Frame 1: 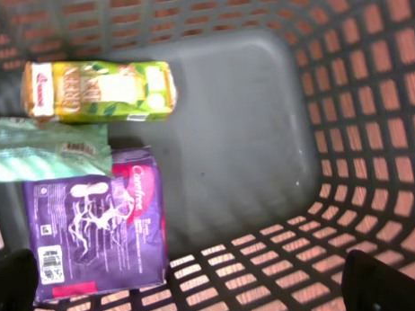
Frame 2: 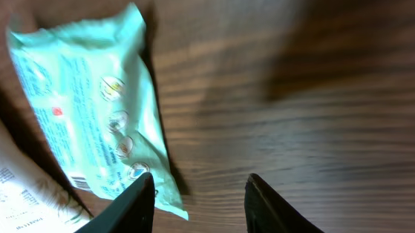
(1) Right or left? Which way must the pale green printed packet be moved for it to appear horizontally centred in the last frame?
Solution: right
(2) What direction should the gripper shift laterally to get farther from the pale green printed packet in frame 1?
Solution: right
